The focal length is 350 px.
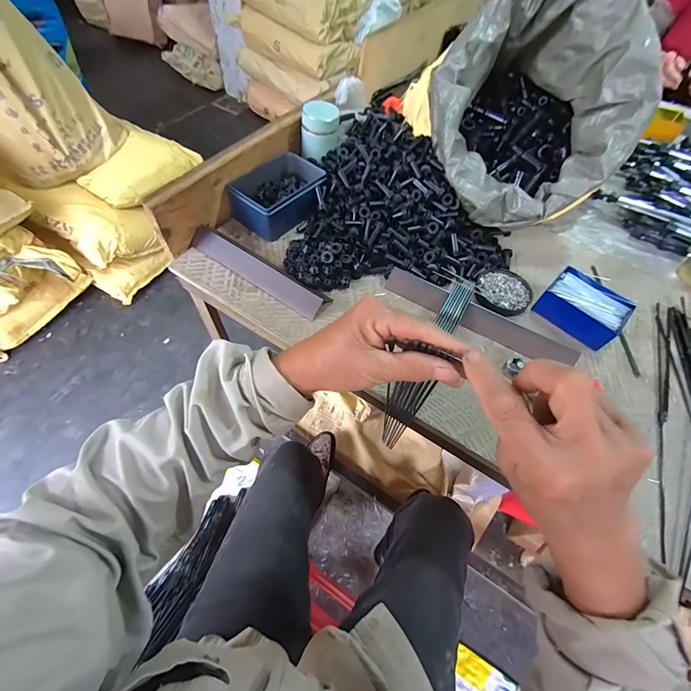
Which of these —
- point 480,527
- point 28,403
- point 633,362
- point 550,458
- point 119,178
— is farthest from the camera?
point 119,178

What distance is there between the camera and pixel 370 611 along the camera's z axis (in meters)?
0.510

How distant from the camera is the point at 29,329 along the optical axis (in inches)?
56.72

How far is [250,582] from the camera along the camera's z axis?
0.497 meters

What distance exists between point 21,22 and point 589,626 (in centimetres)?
198.7

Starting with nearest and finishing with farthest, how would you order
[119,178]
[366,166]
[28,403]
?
[366,166] < [28,403] < [119,178]

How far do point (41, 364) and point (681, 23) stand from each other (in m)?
2.542

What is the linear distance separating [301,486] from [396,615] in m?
0.223

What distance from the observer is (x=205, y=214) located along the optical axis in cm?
55.8

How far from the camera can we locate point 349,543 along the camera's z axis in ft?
3.505

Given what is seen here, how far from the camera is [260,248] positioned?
0.576m

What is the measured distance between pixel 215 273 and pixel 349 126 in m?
0.401

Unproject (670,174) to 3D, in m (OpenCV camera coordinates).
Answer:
(0.611, -0.321, 0.651)

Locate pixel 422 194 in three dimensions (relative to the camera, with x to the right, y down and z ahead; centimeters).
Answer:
(12.5, -24.4, 56.0)

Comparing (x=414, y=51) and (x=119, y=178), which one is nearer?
(x=414, y=51)

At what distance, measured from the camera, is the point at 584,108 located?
554 mm

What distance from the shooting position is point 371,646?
18.32 inches

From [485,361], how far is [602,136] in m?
0.532

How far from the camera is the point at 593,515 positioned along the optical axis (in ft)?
0.614

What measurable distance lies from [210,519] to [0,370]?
43.32 inches

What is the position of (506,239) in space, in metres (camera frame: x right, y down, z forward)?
(0.295, -0.195, 0.637)

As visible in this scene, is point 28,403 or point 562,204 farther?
point 28,403
